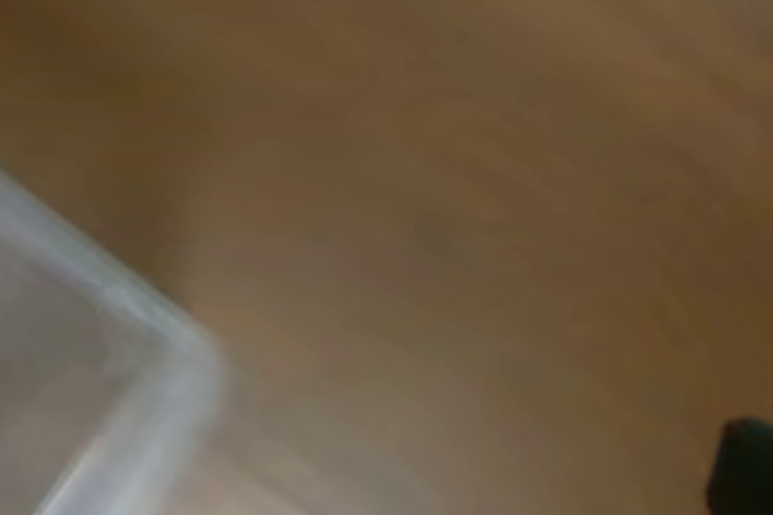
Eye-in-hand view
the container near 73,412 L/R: left
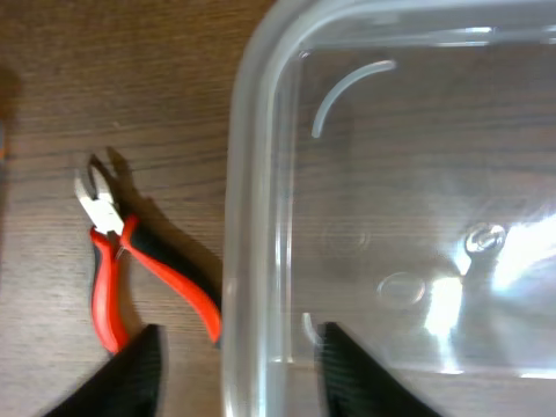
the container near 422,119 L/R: right
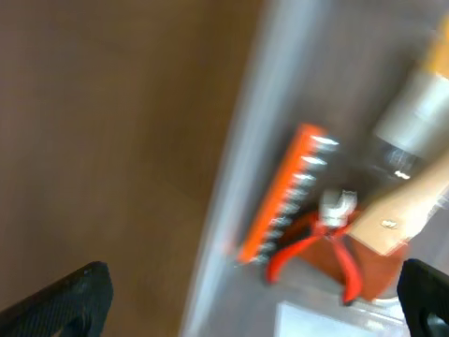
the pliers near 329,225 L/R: right
